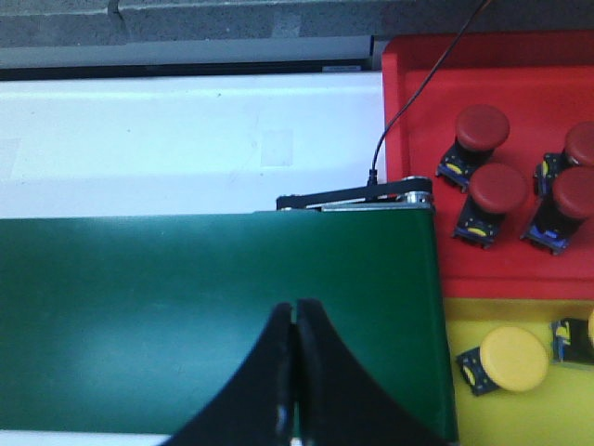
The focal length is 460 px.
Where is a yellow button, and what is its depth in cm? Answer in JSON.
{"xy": [514, 360], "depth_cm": 26.6}
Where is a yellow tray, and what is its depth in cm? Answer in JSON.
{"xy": [553, 413], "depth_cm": 32.0}
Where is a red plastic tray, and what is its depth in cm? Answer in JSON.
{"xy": [535, 76], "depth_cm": 43.5}
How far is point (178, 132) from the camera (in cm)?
45.3
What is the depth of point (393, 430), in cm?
6.3
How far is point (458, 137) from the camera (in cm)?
33.8
